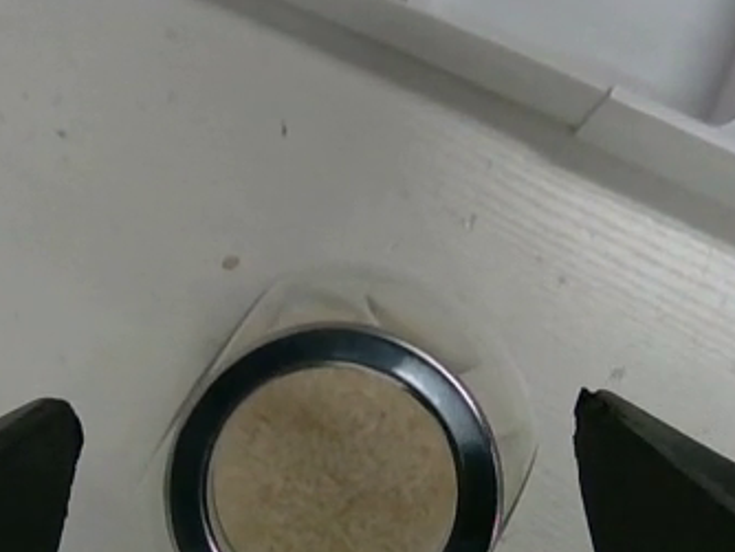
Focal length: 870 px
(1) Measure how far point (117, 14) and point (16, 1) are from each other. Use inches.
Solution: 1.3 in
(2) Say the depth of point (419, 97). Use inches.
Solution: 11.3 in
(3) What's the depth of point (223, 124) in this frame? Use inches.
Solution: 11.2 in
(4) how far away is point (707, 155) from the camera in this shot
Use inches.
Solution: 9.9 in
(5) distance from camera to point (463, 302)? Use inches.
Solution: 11.0 in
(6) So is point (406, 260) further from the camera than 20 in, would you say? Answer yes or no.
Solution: No
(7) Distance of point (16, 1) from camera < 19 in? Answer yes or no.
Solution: Yes
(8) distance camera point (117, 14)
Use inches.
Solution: 11.3 in
